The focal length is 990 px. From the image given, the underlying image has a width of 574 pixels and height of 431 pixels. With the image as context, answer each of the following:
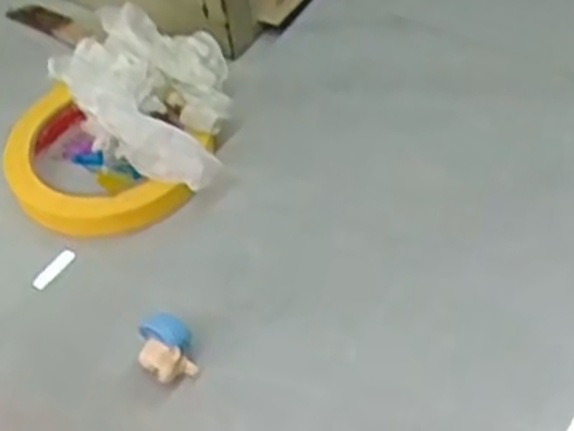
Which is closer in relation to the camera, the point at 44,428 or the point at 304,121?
the point at 44,428

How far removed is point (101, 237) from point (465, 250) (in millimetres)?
175

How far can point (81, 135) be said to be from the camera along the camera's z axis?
1.738 ft

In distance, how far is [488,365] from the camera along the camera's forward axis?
0.428 meters

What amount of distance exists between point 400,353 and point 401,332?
0.010 m

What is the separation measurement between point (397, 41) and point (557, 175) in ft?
0.441

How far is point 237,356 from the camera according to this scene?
17.30 inches

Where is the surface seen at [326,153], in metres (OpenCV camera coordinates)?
(0.021, -0.032, 0.520)

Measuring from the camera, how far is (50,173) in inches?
20.92

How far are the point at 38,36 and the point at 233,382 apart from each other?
10.84 inches

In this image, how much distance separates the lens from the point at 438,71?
54.9cm

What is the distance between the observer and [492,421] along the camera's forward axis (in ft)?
1.339

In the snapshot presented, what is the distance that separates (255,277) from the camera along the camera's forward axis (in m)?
0.469

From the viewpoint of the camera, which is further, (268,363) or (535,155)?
(535,155)

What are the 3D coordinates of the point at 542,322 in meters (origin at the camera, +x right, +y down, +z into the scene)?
(0.116, 0.049, 0.442)

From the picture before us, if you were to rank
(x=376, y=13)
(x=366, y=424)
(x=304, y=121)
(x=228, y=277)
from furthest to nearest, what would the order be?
(x=376, y=13)
(x=304, y=121)
(x=228, y=277)
(x=366, y=424)

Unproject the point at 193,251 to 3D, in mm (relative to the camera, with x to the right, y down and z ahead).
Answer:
(-45, 17, 477)

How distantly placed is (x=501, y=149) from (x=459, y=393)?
0.145 meters

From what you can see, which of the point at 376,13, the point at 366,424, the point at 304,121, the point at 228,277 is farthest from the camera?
the point at 376,13

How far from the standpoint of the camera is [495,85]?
0.539 meters

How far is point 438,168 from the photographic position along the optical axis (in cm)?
50.6

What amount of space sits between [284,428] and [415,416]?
5.5 centimetres

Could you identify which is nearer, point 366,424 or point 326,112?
point 366,424
